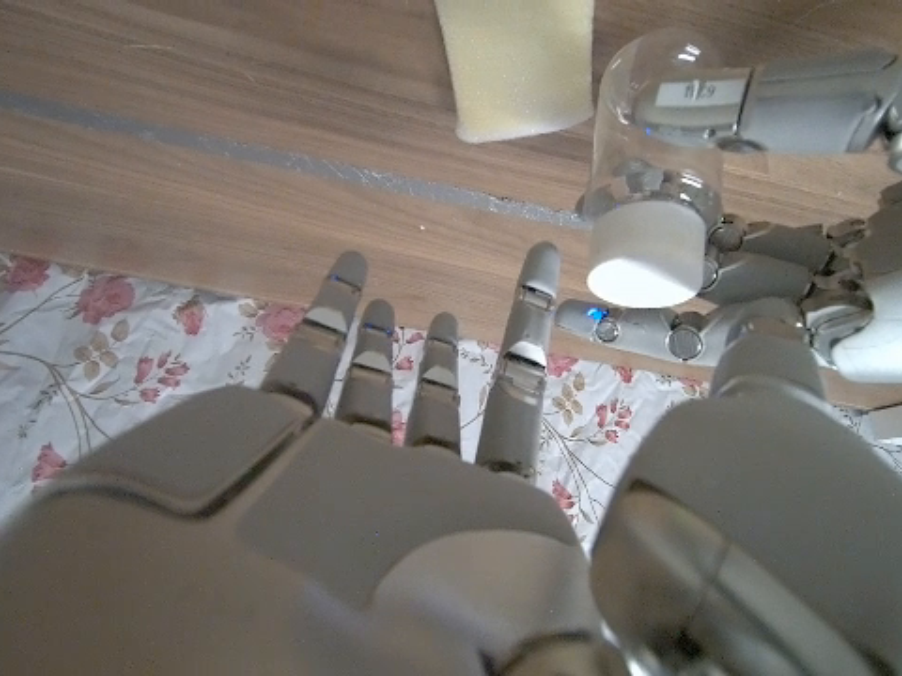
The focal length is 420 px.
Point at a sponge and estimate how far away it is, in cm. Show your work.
Location: (517, 40)
Endpoints: (451, 71), (590, 71)
Size in the image = 590 − 451 = 139 px
Actual size ≈ 7.1 cm
Depth = focal length × actual size / size in the image = 420 × 7.1 / 139 = 21.5 cm
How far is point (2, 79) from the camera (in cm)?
27.4
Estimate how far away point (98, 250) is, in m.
0.461
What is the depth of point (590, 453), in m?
0.571
